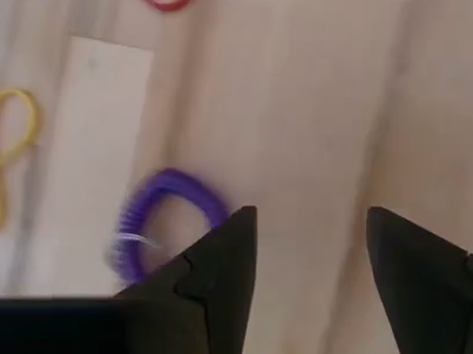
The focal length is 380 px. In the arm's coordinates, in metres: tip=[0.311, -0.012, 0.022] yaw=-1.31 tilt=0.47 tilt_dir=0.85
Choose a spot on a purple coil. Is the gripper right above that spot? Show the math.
Purple coil: pixel (171, 182)
Where the gripper would land: (330, 215)
Offset right in the picture ≈ -0.061 m
Offset up in the picture ≈ 0.013 m
Picture right, in the arm's axes = (cos(yaw), sin(yaw)) = (cos(-1.31), sin(-1.31)) = (0.258, -0.966)
Picture up, in the arm's axes = (-sin(yaw), cos(yaw)) = (0.966, 0.258)
Move = offset right × picture right + offset up × picture up = -0.061 × (0.258, -0.966) + 0.013 × (0.966, 0.258) = (-0.003, 0.062) m
New position = tip + move = (0.311, -0.012) + (-0.003, 0.062) = (0.308, 0.050) m
Distance to move = √((-0.003)² + 0.062²) = 0.062 m
Lined up (within 0.02 m)? 0.062 ≥ 0.02, so no
